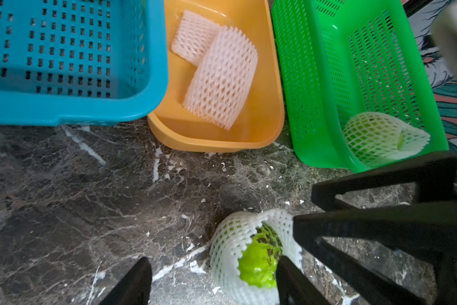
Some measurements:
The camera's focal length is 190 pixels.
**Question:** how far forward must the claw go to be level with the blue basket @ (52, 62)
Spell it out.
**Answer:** one hundred sixty-two millimetres

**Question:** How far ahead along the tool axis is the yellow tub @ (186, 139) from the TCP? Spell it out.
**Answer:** ninety-seven millimetres

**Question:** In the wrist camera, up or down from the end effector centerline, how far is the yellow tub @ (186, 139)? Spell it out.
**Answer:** up: twenty-eight millimetres

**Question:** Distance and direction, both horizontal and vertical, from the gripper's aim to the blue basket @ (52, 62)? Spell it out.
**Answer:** left: one hundred seventy-three millimetres, up: eighty-six millimetres

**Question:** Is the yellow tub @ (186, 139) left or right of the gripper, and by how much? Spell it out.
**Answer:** left: twenty-three millimetres

